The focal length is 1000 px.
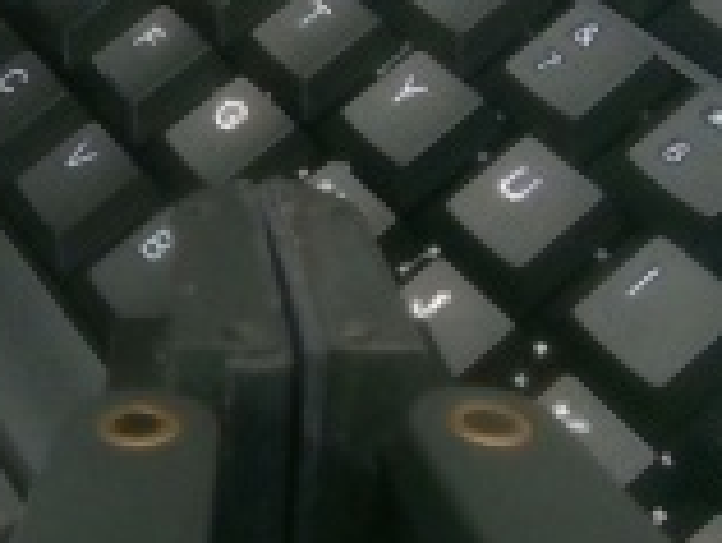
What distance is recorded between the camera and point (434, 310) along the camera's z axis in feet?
0.379

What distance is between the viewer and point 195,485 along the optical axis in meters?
0.063

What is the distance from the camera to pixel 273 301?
8.5cm

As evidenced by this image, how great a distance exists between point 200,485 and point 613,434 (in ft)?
0.188

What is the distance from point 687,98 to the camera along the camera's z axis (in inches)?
4.91

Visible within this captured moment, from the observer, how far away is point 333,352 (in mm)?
77

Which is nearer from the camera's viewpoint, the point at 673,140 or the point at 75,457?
the point at 75,457

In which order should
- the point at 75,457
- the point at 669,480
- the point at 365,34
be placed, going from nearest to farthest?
the point at 75,457 → the point at 669,480 → the point at 365,34

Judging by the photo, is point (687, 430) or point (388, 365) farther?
point (687, 430)

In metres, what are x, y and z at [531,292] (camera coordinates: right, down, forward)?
(0.018, 0.002, 0.118)

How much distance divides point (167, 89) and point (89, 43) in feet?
0.056

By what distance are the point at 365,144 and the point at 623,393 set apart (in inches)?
1.61

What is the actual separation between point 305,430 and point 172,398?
0.039 feet

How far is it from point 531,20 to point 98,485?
3.73 inches

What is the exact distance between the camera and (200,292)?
85 millimetres

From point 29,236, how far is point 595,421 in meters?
0.073

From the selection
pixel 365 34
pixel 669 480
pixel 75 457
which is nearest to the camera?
pixel 75 457

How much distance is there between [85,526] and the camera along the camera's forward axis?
0.192ft

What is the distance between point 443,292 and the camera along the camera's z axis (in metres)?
0.116

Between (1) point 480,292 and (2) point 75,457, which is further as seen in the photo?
(1) point 480,292

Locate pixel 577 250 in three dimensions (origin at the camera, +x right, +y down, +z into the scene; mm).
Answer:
(24, -3, 119)

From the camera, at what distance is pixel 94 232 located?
125mm

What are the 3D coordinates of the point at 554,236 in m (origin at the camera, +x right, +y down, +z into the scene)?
(0.021, -0.004, 0.118)
